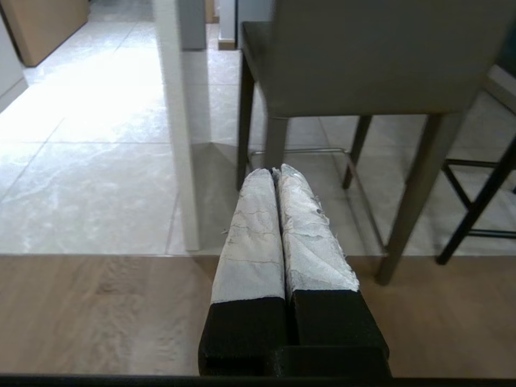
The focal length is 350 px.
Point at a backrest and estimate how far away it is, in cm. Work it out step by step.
Position in the image: (372, 57)
Edges: (267, 58), (494, 58)
Size in the image = 494 - 267 = 227 px
Real size ≈ 36.9 cm
Depth = focal length · real size / size in the image = 350 · 36.9 / 227 = 56.9 cm
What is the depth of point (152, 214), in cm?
114.5
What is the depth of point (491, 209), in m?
1.201
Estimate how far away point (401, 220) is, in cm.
80.7
